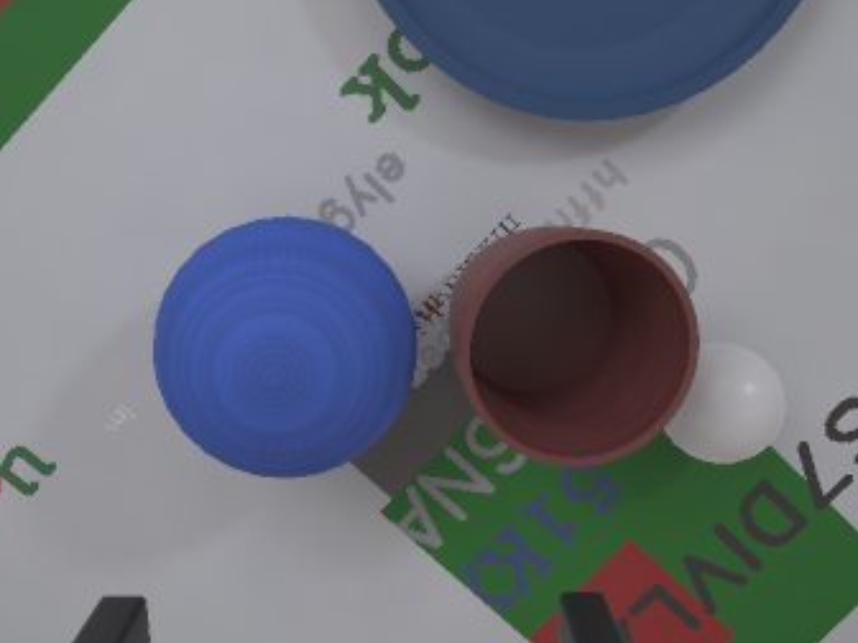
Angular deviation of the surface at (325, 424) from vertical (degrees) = 60
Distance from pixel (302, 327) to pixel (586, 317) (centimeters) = 10
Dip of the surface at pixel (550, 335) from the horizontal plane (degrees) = 0
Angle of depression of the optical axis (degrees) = 79
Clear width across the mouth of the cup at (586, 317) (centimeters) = 5
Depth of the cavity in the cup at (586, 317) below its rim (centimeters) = 5
